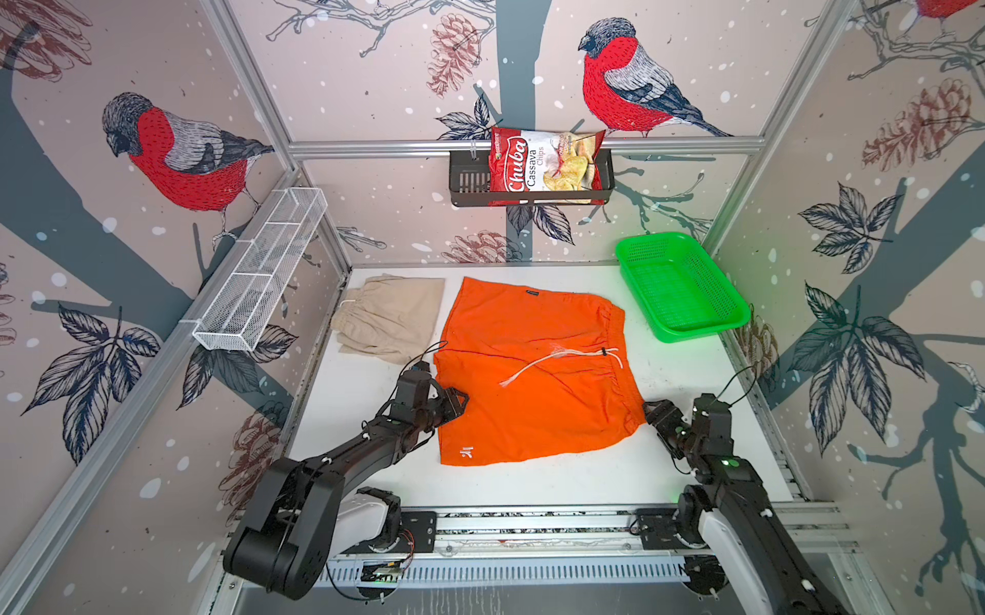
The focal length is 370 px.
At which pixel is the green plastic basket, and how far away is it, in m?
(666, 275), 1.210 m
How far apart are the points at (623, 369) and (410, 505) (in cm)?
59.8
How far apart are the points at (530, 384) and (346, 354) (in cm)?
50.6
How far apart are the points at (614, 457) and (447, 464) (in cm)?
37.9
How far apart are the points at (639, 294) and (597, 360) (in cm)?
22.0
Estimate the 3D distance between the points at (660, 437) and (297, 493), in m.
0.68
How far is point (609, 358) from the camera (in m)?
0.99
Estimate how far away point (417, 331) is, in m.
1.05
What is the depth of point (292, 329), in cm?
98.6
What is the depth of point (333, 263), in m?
1.22
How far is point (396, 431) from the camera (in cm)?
64.4
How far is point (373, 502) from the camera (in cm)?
62.7
